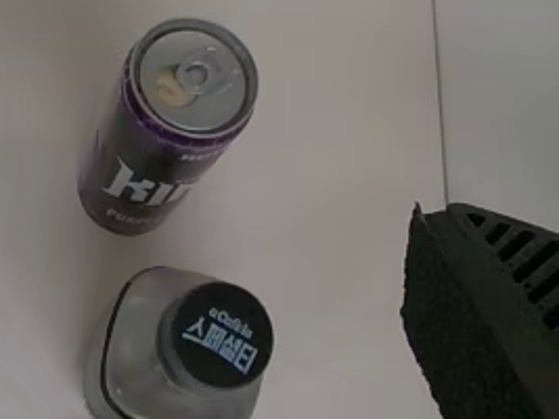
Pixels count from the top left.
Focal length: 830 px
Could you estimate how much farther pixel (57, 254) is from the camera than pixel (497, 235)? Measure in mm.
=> 340 millimetres.
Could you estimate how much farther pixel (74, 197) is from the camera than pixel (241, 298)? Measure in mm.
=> 156 millimetres.
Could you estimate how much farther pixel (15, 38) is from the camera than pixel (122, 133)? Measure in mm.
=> 119 millimetres.
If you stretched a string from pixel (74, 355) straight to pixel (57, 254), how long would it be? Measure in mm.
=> 55 millimetres.
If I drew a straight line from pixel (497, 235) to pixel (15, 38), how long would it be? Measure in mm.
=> 422 millimetres.
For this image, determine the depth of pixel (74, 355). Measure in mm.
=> 433 millimetres.
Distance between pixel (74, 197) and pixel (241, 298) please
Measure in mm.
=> 190 millimetres.
